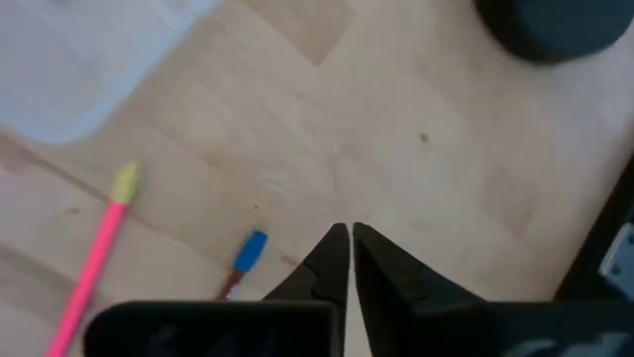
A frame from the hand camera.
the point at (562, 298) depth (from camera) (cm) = 29.0
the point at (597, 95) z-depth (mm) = 298
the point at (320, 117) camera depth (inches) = 8.4
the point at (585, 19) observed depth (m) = 0.250
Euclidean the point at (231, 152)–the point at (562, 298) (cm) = 31.7
